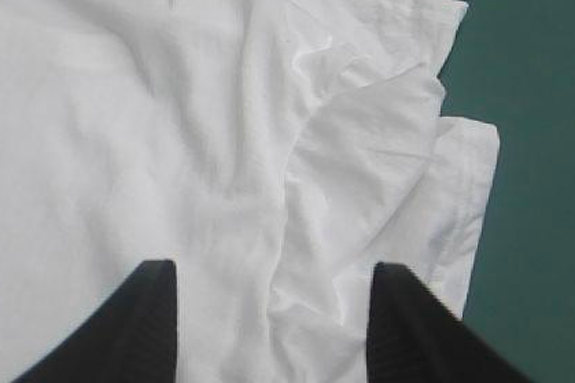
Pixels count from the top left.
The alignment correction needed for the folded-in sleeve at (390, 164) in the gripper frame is 6.0 cm to the right and 6.0 cm down.
